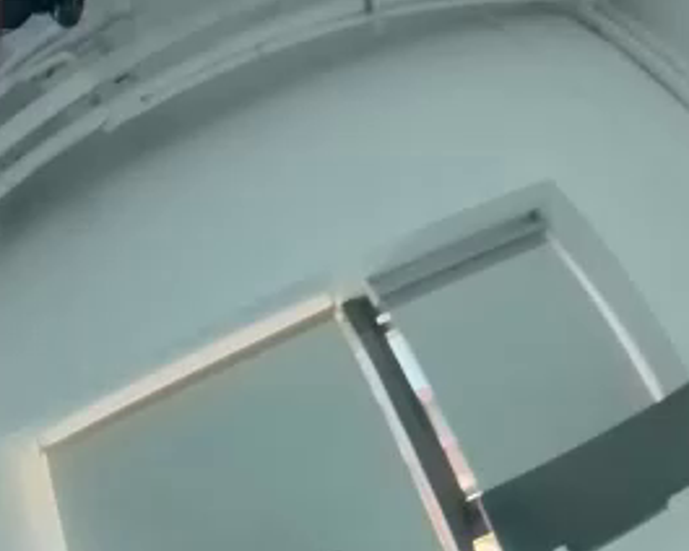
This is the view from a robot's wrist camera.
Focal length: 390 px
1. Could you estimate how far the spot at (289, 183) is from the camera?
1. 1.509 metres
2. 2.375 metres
1. 1.509 metres
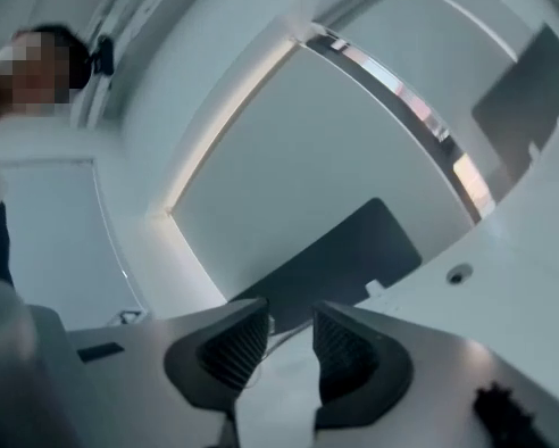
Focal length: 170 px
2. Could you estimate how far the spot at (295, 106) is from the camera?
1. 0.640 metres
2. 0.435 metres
1. 0.640 metres
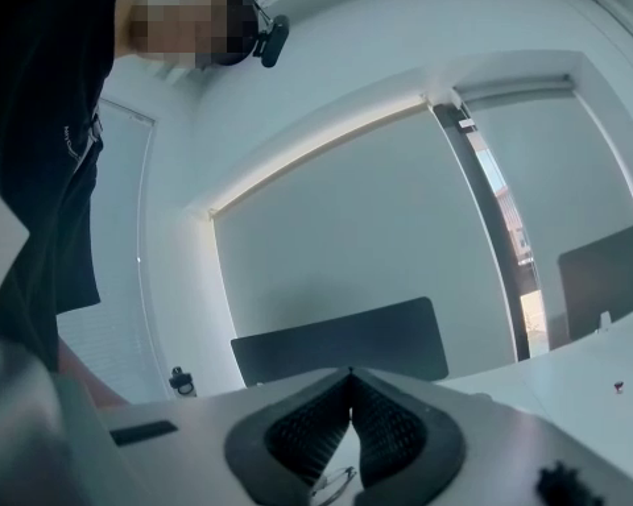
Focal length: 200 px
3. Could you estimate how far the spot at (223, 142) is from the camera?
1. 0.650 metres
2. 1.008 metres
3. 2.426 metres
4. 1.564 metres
2. 1.008 metres
